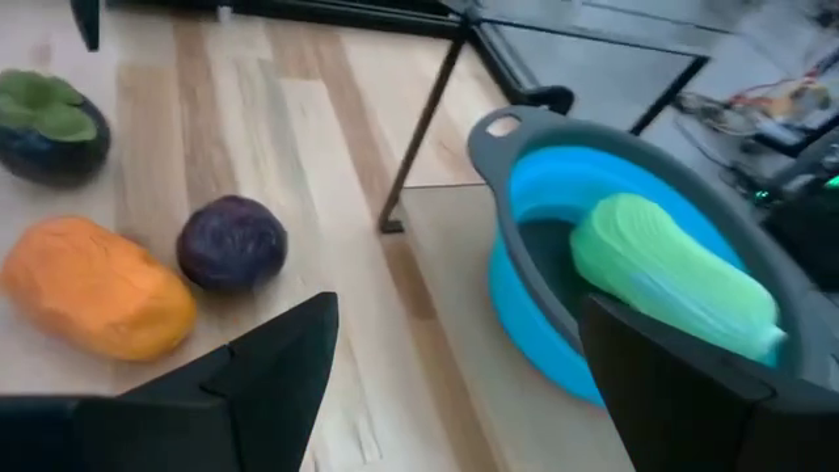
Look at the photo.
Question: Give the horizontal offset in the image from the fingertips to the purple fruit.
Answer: Left: 11.8 cm.

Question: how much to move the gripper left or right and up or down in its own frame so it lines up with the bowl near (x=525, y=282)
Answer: Right: 3.7 cm, down: 3.2 cm.

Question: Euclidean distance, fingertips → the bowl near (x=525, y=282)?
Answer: 9.4 cm.

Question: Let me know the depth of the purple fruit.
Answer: 24.3 cm.

